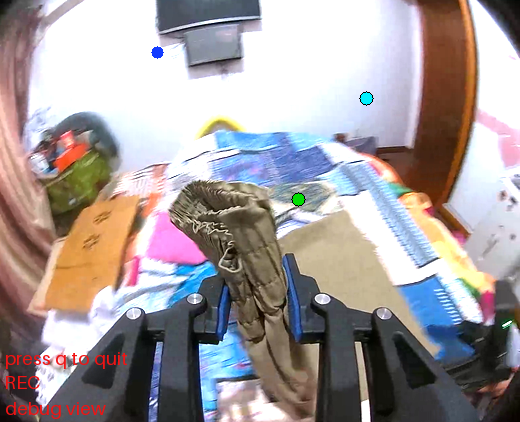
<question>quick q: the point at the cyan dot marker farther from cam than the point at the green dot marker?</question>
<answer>yes</answer>
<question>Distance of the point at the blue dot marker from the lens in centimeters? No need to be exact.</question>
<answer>100</answer>
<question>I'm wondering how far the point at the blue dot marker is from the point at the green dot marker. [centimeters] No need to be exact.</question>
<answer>146</answer>
